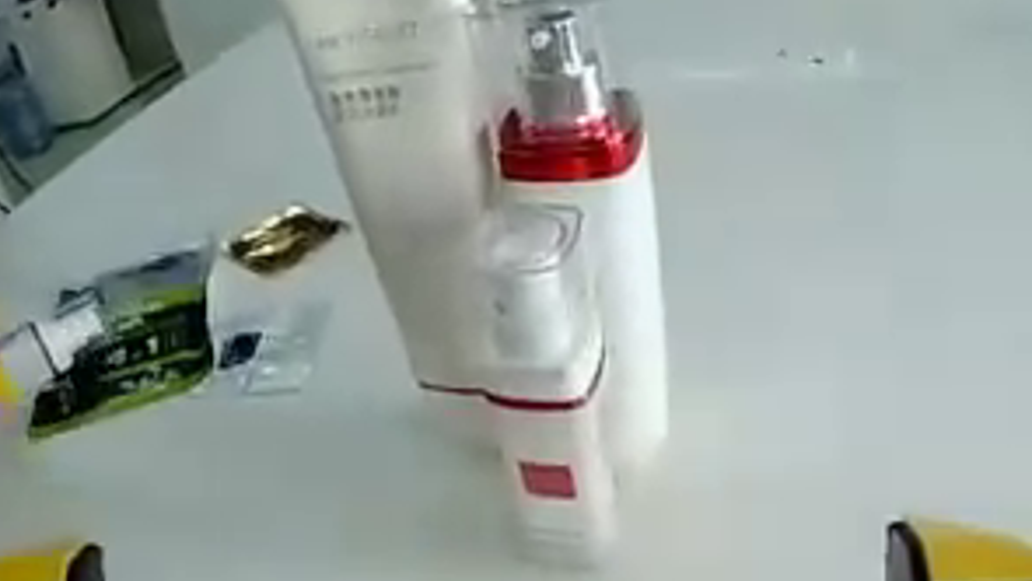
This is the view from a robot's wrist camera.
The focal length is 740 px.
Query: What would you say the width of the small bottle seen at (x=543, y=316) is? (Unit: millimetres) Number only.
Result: 29
